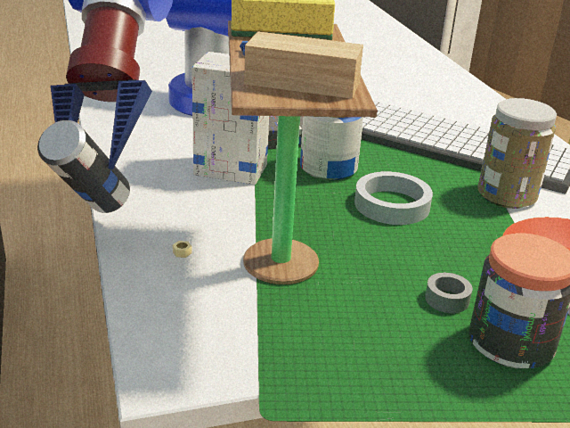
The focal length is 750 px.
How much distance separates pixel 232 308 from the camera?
2.556 feet

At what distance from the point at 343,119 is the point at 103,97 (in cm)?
30.7

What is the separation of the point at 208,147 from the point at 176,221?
129 mm

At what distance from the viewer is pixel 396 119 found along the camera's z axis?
1.188 metres

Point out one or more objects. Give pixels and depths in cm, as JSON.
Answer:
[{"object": "block", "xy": [303, 64], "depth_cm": 64.5}, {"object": "jar", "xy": [522, 300], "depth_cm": 67.6}]

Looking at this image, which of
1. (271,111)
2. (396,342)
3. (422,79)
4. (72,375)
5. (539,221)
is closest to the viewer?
(271,111)

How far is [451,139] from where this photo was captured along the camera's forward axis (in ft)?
3.723

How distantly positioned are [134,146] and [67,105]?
23.2 centimetres

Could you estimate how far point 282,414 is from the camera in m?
0.654

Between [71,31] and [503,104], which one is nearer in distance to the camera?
[503,104]

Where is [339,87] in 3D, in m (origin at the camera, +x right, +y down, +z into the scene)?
(0.047, -0.109, 0.647)

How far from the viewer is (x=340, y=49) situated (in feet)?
2.140

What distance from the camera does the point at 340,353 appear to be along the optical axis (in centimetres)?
72.7

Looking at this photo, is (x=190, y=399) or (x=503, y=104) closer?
(x=190, y=399)

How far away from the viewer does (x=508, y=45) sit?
3.584 metres

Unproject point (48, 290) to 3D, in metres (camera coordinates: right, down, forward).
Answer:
(-0.673, 0.217, 2.137)

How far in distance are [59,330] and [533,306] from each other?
156.6 centimetres

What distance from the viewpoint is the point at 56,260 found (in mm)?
2264
